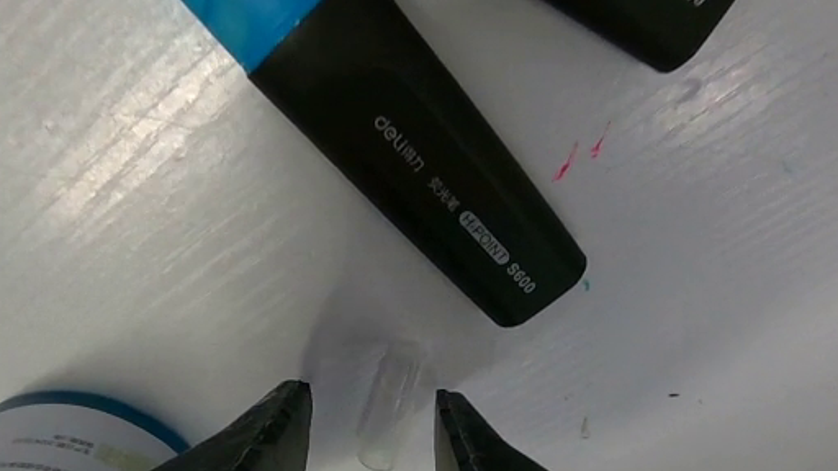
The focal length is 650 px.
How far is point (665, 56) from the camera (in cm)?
11.2
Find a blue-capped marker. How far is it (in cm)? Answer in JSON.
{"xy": [290, 0], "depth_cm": 10.1}
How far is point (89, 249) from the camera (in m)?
0.138
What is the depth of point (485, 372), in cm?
15.6
